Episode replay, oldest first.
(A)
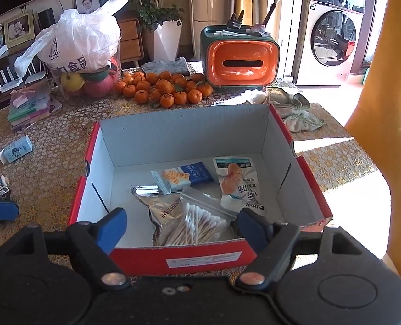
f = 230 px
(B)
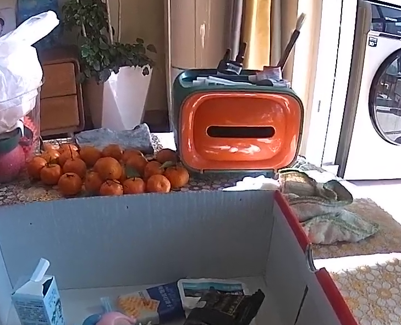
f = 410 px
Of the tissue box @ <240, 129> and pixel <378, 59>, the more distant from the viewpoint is pixel <378, 59>.
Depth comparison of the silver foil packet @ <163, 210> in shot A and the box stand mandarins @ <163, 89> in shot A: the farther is the box stand mandarins.
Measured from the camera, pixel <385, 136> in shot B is 175 centimeters away.
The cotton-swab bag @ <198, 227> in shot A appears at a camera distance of 28 centimeters.
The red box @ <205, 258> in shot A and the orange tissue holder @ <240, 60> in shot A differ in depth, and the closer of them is the red box.
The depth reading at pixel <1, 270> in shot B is 35 centimeters.
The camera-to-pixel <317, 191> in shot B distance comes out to 52 centimeters.
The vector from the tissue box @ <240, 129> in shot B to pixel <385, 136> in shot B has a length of 140 centimeters.
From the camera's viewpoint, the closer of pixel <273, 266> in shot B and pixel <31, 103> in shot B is pixel <273, 266> in shot B.
